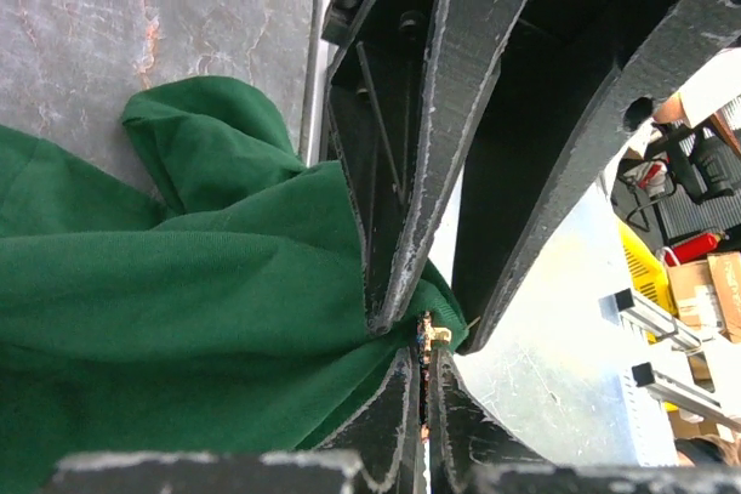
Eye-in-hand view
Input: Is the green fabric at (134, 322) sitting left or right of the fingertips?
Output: I'd say left.
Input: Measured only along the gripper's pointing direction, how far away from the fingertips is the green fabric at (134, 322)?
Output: Close to 0.030 meters.
